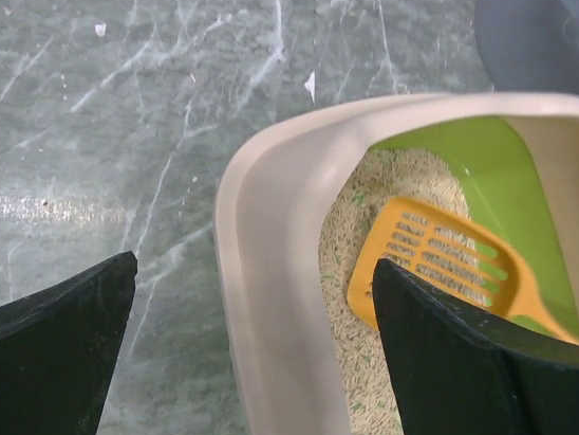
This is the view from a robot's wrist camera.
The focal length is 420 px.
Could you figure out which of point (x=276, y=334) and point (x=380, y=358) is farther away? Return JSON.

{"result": "point (x=380, y=358)"}

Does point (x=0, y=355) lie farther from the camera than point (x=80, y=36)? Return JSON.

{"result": false}

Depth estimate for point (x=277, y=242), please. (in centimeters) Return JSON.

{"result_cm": 21.0}

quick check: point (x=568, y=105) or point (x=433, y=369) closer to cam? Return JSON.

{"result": "point (x=433, y=369)"}

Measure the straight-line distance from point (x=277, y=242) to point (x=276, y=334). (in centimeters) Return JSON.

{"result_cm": 5.1}

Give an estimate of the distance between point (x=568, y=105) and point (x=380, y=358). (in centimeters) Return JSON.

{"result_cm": 22.5}

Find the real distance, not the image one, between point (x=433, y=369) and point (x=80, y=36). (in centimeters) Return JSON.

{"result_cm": 33.0}

